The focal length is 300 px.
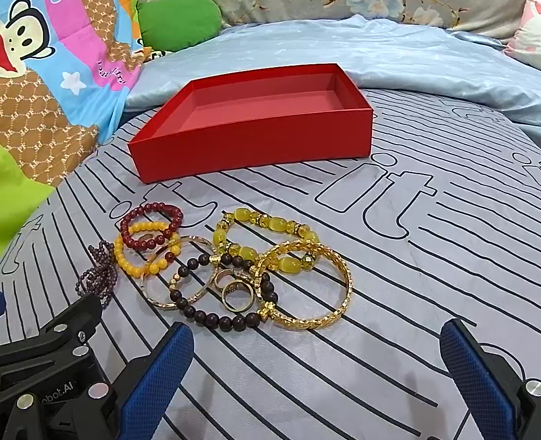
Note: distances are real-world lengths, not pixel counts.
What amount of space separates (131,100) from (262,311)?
52.6 centimetres

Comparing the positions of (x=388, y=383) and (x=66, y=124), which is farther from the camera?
(x=66, y=124)

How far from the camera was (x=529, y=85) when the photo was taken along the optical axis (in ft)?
1.44

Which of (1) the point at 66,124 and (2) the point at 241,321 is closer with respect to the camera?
(2) the point at 241,321

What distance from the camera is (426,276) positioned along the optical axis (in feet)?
0.56

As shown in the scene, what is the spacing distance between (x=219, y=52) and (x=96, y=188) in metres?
0.56

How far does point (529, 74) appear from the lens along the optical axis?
0.55 meters

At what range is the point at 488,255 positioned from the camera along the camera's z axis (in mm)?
172

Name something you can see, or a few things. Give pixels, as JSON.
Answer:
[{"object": "chunky gold chain bangle", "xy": [311, 288]}, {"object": "yellow stone bracelet", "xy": [266, 223]}, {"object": "dark bead bracelet", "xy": [215, 299]}]

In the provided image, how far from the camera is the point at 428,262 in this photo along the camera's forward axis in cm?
17.9

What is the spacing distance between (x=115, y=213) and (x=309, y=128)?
203 millimetres

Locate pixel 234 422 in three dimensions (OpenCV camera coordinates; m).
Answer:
(-0.021, 0.096, 0.124)

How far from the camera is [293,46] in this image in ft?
2.15

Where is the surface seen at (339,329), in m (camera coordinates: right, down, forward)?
(0.037, 0.060, 0.156)

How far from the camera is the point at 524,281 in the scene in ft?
0.49

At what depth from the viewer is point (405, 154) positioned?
11.07 inches

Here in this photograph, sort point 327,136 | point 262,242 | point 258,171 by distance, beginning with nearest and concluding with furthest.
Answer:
point 262,242
point 327,136
point 258,171

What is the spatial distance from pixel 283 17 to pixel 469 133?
3.391 ft
